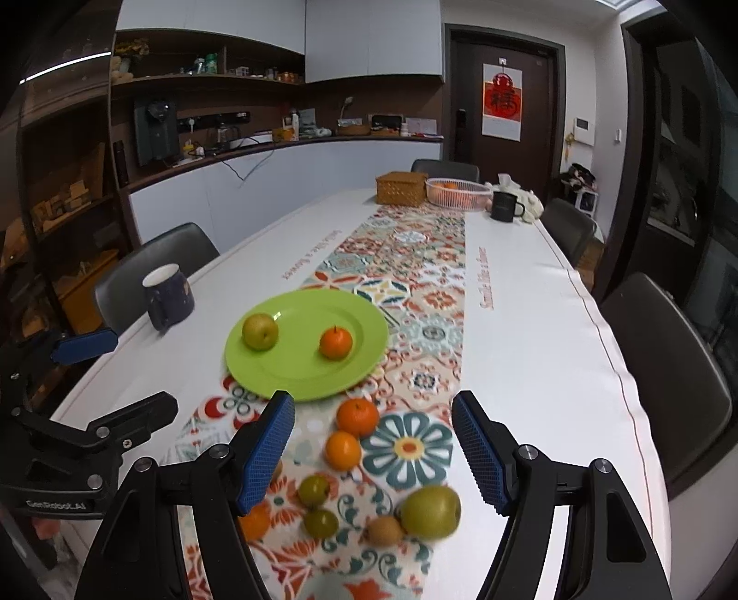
spatial distance the yellow-green pear at column 260, row 332 to the orange at column 336, row 343 (mm) = 100
straight-line distance the pink basket at column 457, row 193 to the brown kiwi at column 383, row 530 (mm) = 963
estimated depth of the large green apple at column 430, row 512 (mm) = 167
point column 539, row 261 / the wicker box at column 400, row 188 distance (mm) = 540
the yellow-green pear at column 260, row 332 range from camera (mm) = 339
Euclidean the green plate at column 364, row 318–the dark blue mug at column 169, row 295 (mm) = 333
further back: the pink basket at column 457, row 193 or point column 307, row 550 = pink basket at column 457, row 193
distance camera to the dark blue mug at column 169, row 295 (mm) = 388
